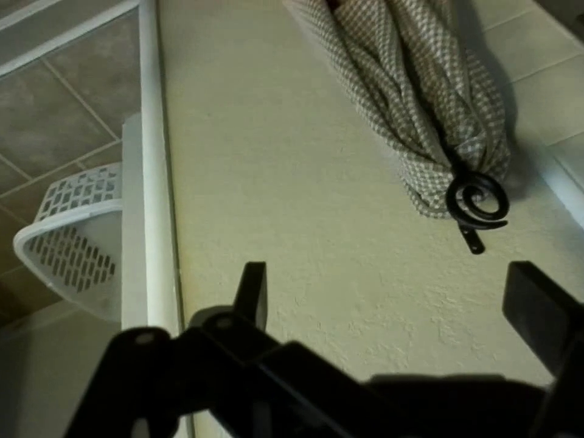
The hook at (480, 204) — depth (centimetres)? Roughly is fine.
Its depth is about 45 cm.
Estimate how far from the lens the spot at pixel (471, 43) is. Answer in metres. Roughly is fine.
Approximately 0.61 m.
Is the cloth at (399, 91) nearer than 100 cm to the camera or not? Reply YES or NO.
YES.
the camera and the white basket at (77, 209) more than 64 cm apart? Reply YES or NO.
YES.
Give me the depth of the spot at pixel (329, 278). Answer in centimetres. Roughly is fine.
Its depth is about 51 cm.
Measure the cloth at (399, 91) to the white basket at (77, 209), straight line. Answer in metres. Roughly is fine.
Roughly 1.01 m in a straight line.
